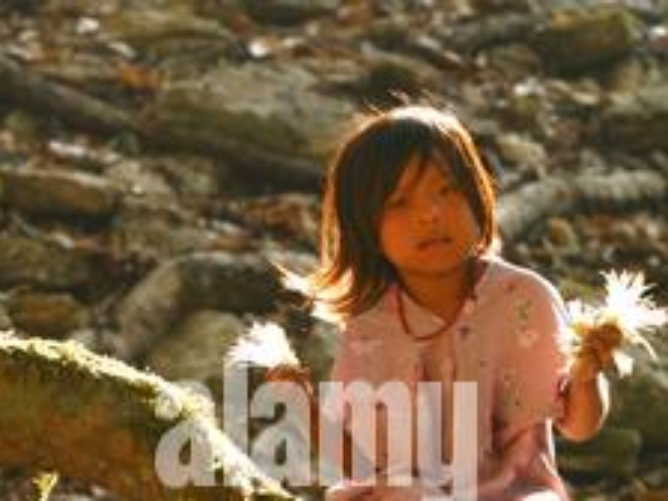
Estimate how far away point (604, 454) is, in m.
9.58
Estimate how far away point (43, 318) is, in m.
9.78
